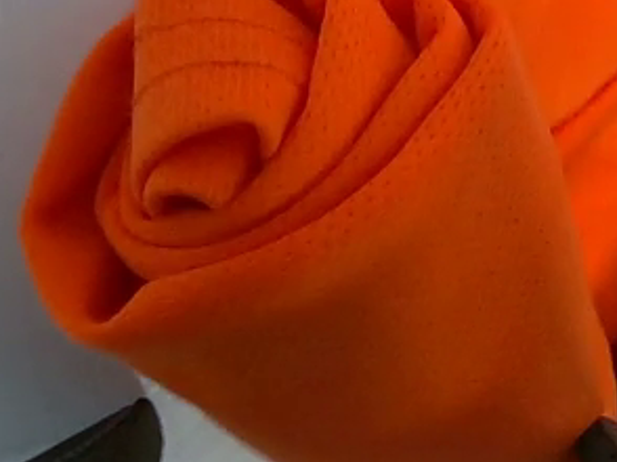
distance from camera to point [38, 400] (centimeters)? About 14.4 centimeters
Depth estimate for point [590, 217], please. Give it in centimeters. About 17.6 centimeters
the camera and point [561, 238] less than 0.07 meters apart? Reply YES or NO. NO
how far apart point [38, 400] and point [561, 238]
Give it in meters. About 0.091 meters
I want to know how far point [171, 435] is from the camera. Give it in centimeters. About 16.1 centimeters
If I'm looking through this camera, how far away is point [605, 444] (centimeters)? About 12.4 centimeters
